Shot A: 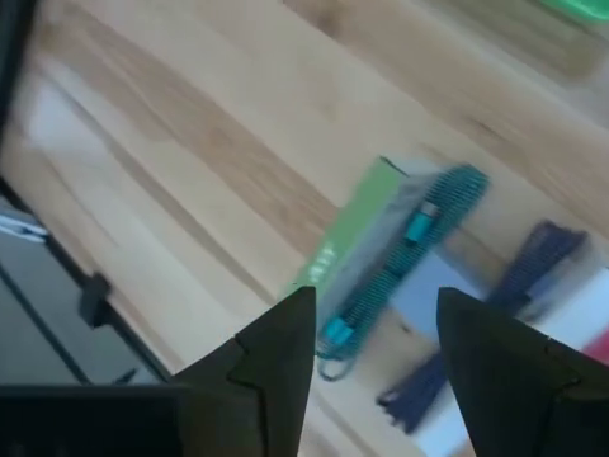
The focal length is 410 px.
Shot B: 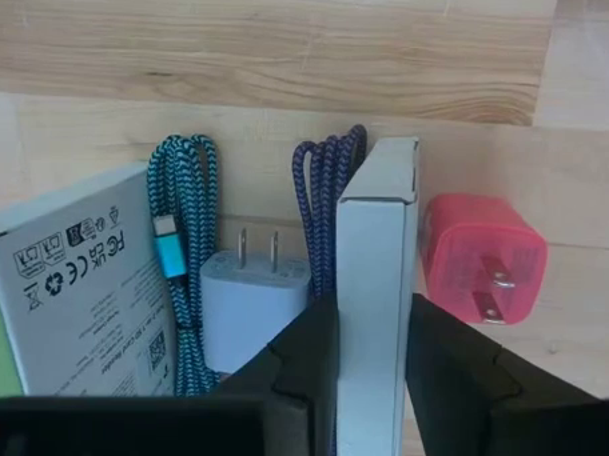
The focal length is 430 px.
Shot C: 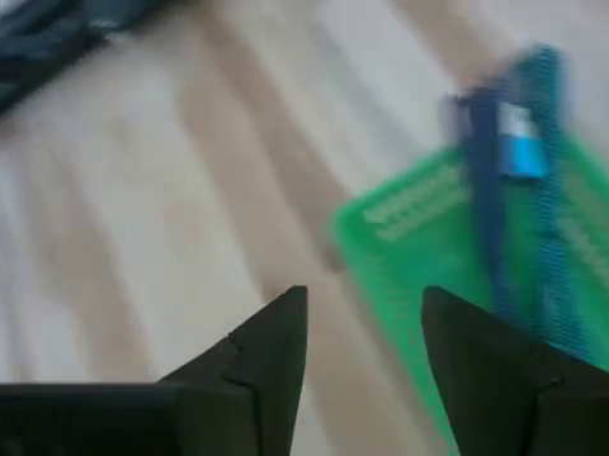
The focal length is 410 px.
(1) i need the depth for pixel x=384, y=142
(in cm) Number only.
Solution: 25.9
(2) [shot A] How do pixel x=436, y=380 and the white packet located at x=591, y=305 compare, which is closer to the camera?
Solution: white packet located at x=591, y=305
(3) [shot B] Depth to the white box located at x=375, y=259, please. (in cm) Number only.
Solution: 8.7
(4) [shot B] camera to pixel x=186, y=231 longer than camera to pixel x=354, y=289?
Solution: Yes
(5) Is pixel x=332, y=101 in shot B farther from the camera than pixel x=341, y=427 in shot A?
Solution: No
